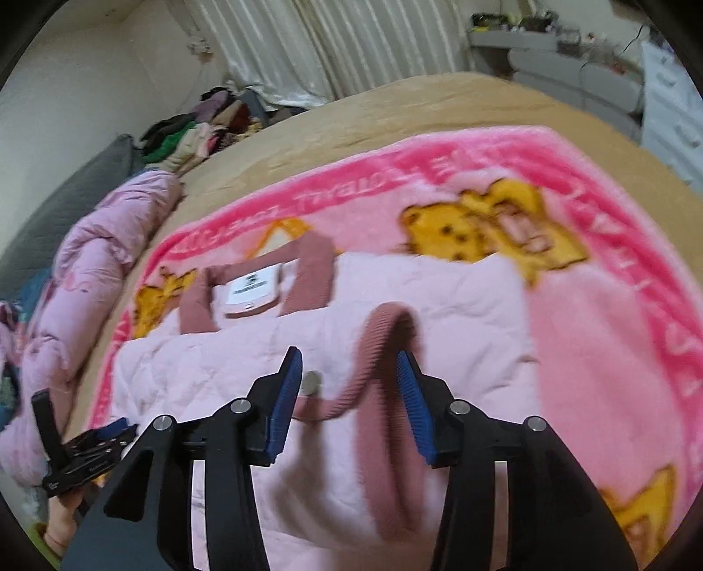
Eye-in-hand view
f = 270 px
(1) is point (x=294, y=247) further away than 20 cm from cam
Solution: Yes.
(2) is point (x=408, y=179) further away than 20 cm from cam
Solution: Yes.
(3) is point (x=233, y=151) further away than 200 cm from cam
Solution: No.
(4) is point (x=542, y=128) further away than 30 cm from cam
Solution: Yes.
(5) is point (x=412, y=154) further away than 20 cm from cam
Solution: Yes.
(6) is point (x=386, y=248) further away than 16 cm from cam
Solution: Yes.
